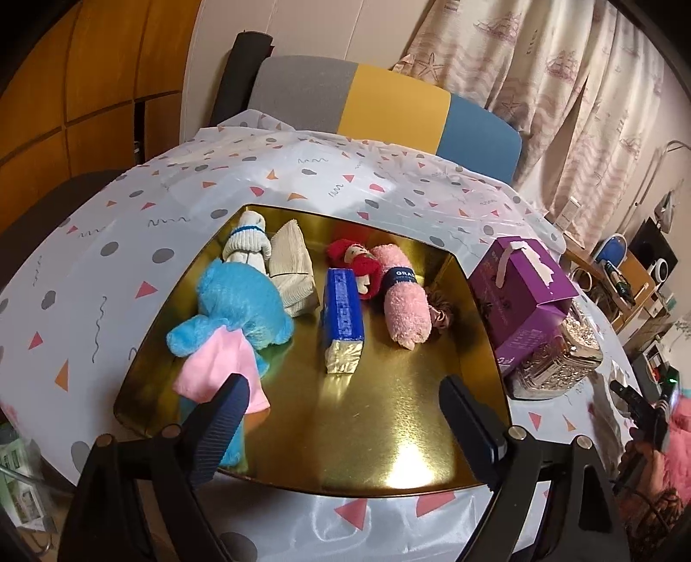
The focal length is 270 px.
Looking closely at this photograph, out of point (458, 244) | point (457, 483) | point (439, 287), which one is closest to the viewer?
point (457, 483)

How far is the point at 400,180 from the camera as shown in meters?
0.69

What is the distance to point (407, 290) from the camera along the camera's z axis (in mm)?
256

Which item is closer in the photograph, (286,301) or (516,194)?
(286,301)

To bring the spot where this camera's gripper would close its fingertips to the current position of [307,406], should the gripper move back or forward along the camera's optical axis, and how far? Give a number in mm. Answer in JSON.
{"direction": "forward", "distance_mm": 70}

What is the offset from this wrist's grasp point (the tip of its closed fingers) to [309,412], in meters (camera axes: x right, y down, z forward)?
(-0.027, 0.052, 0.067)

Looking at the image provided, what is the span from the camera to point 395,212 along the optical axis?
0.51 meters

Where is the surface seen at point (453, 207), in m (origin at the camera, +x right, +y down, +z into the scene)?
(0.295, -0.253, 0.638)

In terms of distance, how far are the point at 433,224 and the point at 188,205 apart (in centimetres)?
47.0

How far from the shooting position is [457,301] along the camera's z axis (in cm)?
30.0

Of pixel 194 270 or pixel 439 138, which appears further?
pixel 439 138

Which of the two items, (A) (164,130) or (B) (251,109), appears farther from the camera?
(A) (164,130)

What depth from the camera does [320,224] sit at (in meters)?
0.32

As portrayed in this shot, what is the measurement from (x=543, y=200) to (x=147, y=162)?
64.46 inches

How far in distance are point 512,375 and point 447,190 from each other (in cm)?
62.4

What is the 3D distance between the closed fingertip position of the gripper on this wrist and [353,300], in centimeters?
8.8

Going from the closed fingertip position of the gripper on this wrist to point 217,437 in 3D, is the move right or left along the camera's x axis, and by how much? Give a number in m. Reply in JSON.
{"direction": "left", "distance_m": 0.044}

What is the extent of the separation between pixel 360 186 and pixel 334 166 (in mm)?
81

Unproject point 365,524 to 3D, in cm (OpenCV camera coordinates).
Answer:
(1.6, 16.2, 14.4)

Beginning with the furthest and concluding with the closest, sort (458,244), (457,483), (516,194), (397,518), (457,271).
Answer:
(516,194) → (458,244) → (457,271) → (457,483) → (397,518)

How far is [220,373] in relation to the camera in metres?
0.15

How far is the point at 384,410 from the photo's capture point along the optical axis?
214 mm

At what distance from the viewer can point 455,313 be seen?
299 mm

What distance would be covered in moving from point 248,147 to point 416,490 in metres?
0.77

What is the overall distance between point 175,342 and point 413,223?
46.2cm

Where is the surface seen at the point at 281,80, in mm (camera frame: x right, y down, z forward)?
(-238, -854, 737)

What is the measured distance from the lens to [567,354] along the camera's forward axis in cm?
19.6
